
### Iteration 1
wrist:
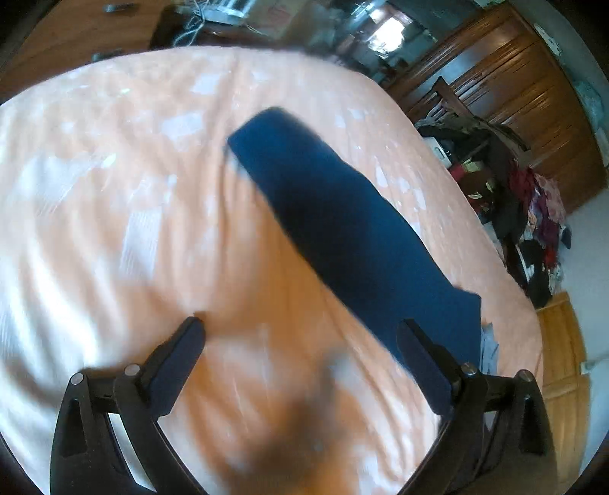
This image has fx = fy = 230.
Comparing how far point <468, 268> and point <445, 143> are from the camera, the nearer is point <468, 268>.

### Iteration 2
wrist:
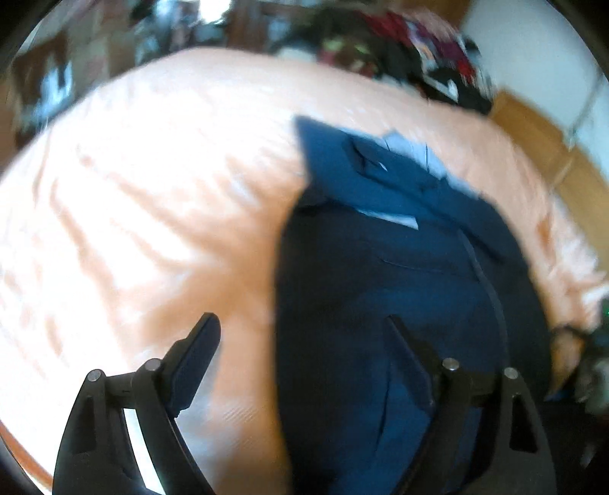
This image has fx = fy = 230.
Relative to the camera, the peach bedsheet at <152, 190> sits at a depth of 0.18 metres.
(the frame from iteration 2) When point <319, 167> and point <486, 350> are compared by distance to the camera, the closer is point <486, 350>.
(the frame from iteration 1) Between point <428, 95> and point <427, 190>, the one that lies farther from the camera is point <428, 95>.
